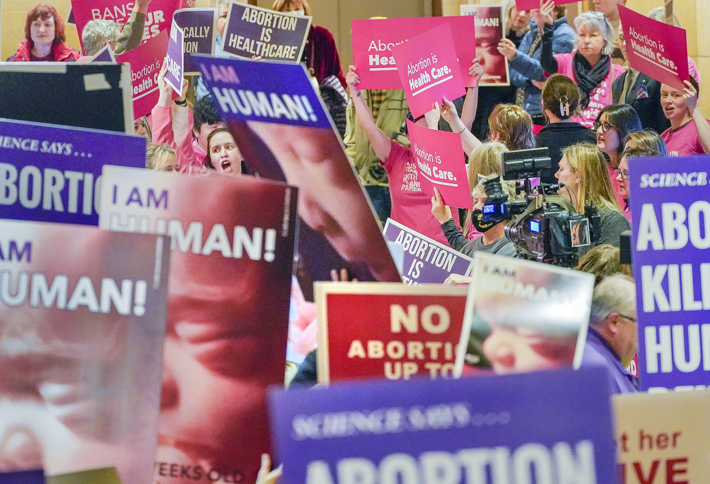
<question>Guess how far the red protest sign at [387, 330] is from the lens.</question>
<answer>378.8cm</answer>
